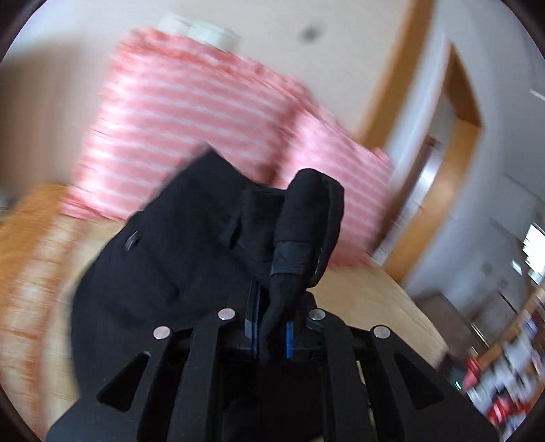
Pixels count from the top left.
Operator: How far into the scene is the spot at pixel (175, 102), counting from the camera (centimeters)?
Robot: 35.4 centimeters
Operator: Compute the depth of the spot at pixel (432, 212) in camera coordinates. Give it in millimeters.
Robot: 1436 millimeters
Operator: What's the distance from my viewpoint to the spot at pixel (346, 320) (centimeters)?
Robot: 41.0 centimeters
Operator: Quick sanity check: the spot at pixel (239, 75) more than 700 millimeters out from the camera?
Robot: no
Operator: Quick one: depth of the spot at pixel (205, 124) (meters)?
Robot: 0.397 meters
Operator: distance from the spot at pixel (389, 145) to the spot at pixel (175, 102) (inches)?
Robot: 30.7 inches
